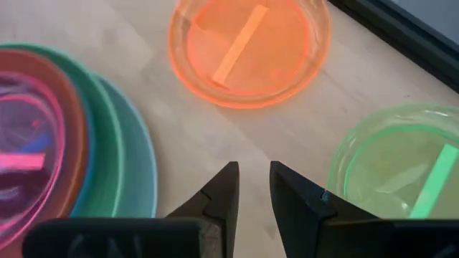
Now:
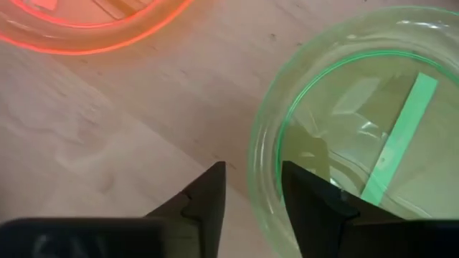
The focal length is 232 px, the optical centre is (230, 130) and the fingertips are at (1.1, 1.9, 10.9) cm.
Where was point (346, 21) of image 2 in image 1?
[393, 106]
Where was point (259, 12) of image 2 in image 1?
[337, 96]
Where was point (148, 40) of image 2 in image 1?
[272, 106]
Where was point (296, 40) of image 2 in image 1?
[360, 114]
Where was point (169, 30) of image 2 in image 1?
[285, 102]
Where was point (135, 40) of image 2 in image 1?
[264, 105]
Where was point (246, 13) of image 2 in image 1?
[329, 96]
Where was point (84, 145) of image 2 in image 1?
[221, 158]
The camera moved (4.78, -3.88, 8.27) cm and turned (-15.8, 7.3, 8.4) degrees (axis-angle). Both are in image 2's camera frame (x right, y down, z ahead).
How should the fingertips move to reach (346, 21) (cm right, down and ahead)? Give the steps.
In image 1: (393, 106)
Lens distortion: small
With the camera's turn undone = (393, 106) rotated by (15.8, -7.3, -8.4) degrees = (353, 20)
Disparity in x = 353 - 346 = 7 px, too small to triangulate
Estimated depth ≈ 13.0 cm
Right of the camera = (x - centre x) * depth / focal length = (346 - 230) * 13.0 / 232 = 6.5 cm
Down from the camera = (y - centre y) * depth / focal length = (21 - 130) * 13.0 / 232 = -6.1 cm
Offset = (right, down, depth) - fingertips = (6.5, -6.1, 13.0) - (1.1, 1.9, 10.9) = (5.4, -8.0, 2.1) cm
Between the fingers? no
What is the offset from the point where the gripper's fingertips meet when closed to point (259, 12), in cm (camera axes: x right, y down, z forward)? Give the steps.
In image 1: (337, 96)
Lens distortion: small
With the camera's turn undone = (337, 96) rotated by (15.8, -7.3, -8.4) degrees = (300, 15)
Disparity in x = 300 - 259 = 41 px
Pixels from centre = 300 - 230 = 70 px
Depth = (focal length * move right - pixels from centre * move ahead) / disparity = (232 * 4.78 - 70 * 8.27) / 41 = (1108.96 - 578.9) / 41 = 530.06 / 41 = 12.9 cm
Right of the camera = (x - centre x) * depth / focal length = (259 - 230) * 12.9 / 232 = 1.6 cm
Down from the camera = (y - centre y) * depth / focal length = (12 - 130) * 12.9 / 232 = -6.6 cm
Offset = (right, down, depth) - fingertips = (1.6, -6.6, 12.9) - (1.1, 1.9, 10.9) = (0.5, -8.5, 2.0) cm
Between the fingers? no
